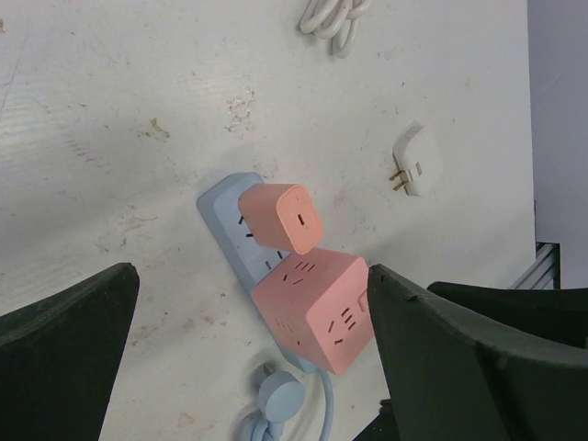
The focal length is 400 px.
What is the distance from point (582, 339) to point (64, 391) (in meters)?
0.271

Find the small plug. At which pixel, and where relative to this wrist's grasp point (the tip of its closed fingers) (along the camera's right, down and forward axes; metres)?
(278, 216), offset (0.007, -0.021, 0.089)

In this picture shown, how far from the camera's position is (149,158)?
25.1 centimetres

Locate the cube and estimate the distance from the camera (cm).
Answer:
(313,308), 23.9 cm

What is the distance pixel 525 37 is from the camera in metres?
0.590

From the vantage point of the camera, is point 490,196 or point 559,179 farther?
point 559,179

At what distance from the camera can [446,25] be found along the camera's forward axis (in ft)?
1.500

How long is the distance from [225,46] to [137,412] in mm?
261

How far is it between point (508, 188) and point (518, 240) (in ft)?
0.313

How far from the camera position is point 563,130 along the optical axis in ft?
2.189

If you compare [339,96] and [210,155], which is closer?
[210,155]

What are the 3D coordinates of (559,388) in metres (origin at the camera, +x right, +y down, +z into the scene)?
(0.034, 0.022, 0.054)

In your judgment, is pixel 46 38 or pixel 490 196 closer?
pixel 46 38

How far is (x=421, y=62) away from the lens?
17.02 inches

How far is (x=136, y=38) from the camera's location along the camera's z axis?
238mm

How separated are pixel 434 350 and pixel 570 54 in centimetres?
71.4

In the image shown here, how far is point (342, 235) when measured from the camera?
1.237ft

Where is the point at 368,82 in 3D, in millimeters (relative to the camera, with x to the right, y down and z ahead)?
(70, -130, 382)

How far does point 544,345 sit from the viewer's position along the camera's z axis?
0.078 meters
